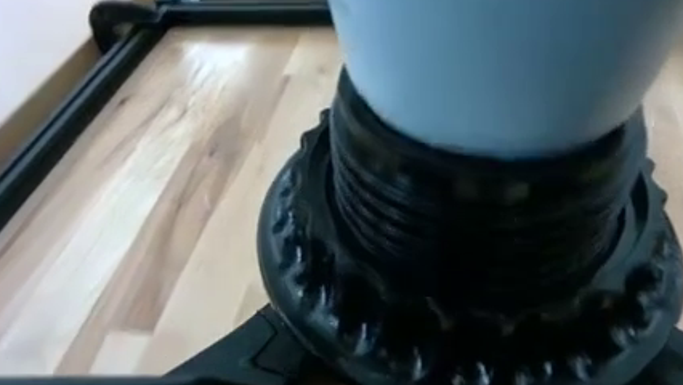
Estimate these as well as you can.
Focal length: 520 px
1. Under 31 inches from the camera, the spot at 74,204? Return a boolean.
True
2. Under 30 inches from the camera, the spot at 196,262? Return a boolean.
True
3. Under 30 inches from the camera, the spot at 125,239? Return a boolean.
True
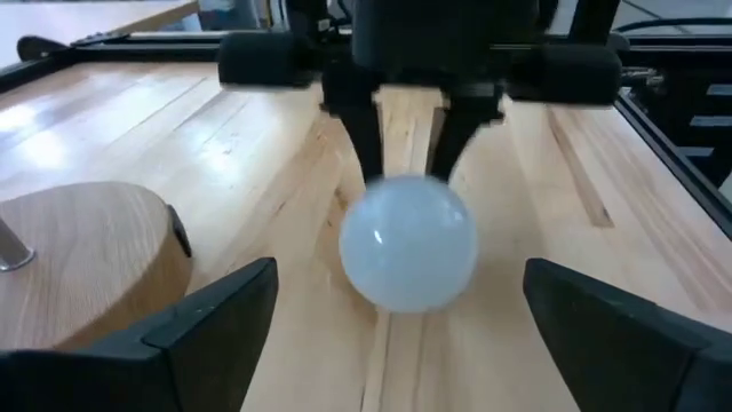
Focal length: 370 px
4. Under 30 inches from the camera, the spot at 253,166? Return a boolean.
True
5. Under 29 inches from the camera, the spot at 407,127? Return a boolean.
True
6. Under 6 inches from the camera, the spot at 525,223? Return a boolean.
False
